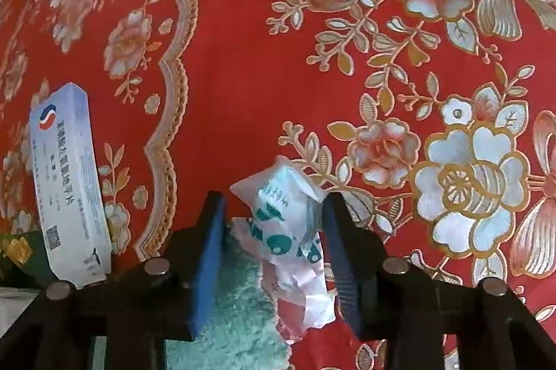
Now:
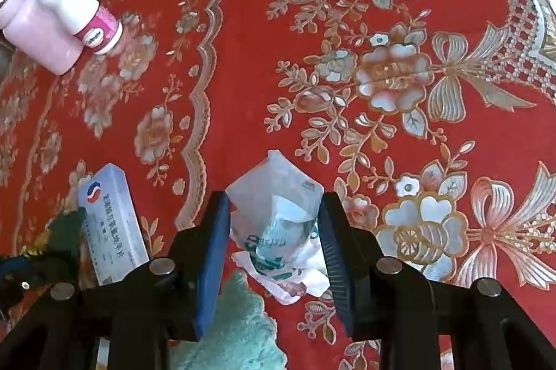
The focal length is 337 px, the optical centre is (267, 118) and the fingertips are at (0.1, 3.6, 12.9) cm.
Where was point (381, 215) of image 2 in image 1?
[423, 147]
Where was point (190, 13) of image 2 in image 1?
out of view
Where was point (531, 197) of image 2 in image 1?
out of view
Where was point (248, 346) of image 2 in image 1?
[235, 332]
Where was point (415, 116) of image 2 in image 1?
[462, 27]
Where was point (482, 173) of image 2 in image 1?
[544, 105]
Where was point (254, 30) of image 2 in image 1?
out of view
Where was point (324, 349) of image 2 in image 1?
[337, 331]
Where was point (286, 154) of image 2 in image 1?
[295, 61]
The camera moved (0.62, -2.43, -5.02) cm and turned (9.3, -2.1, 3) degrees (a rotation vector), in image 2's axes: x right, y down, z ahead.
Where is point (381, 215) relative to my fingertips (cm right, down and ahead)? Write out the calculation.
In image 1: (423, 147)
Lens distortion: large, but it has little effect on this depth
With the camera's turn undone = (423, 147) rotated by (-9.3, 2.1, -3) degrees = (445, 195)
Shift in x = 445 - 381 = 64 px
Pixels from centre = 445 - 267 = 178 px
Depth = (focal length · move right - pixels from centre · move ahead) / shift = (337 · 0.62 - 178 · (-5.02)) / 64 = (208.94 - (-893.56)) / 64 = 1102.5 / 64 = 17.2 cm
Right of the camera ≈ 6.3 cm
Down from the camera ≈ 5.3 cm
Offset = (right, down, depth) - fingertips = (6.3, 5.3, 17.2) - (0.1, 3.6, 12.9) = (6.2, 1.7, 4.3) cm
Between the fingers? no
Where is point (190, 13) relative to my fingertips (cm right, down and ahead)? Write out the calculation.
In image 1: out of view, so can't triangulate
Depth by eye ≈ 32.2 cm
Right of the camera ≈ -7.8 cm
Down from the camera ≈ -10.6 cm
Offset = (right, down, depth) - fingertips = (-7.8, -10.6, 32.2) - (0.1, 3.6, 12.9) = (-7.9, -14.2, 19.3) cm
Between the fingers? no
